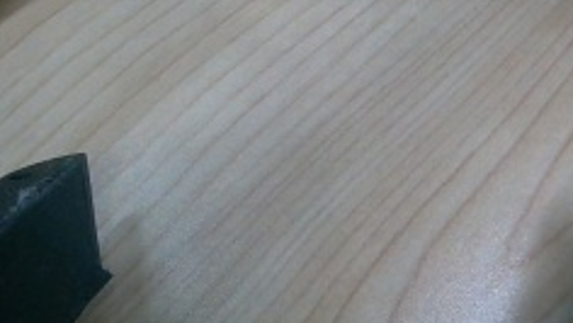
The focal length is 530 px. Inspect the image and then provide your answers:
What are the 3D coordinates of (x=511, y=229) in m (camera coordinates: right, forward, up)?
(0.042, 0.097, -0.013)

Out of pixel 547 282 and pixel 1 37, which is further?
pixel 1 37

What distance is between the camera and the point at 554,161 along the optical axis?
10.3 cm

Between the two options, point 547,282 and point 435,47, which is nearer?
point 547,282

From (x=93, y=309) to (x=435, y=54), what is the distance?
0.086m

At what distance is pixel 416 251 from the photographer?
9.6 cm

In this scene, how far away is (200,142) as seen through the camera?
0.107m

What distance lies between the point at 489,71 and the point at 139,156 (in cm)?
7.6

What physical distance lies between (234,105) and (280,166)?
0.056 ft

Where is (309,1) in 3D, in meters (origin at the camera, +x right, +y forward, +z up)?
(0.005, 0.122, 0.037)

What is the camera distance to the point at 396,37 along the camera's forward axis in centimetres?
11.7

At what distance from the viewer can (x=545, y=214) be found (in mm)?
98

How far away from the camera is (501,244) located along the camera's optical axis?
0.096 m

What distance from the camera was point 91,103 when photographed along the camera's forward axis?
0.112m

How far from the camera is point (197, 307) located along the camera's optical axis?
93 millimetres

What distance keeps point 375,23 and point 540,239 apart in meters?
0.058

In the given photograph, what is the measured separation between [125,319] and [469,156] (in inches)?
2.82

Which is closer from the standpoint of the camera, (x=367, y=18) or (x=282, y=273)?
(x=282, y=273)

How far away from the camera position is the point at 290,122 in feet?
0.356

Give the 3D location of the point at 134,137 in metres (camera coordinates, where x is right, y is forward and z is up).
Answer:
(-0.031, 0.108, 0.005)

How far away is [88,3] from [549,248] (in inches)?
4.40
